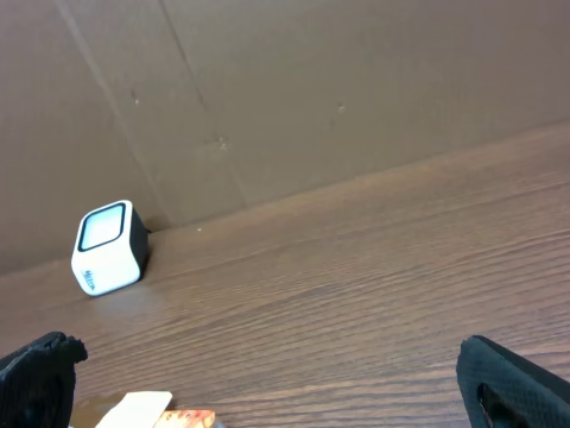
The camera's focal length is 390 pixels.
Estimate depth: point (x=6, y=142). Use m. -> 0.641m
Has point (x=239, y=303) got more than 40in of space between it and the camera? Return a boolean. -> false
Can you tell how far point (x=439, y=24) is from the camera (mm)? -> 516mm
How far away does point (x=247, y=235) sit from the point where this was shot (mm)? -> 567mm
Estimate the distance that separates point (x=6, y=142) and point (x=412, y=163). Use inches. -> 26.7in
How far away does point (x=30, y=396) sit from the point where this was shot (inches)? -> 2.9in
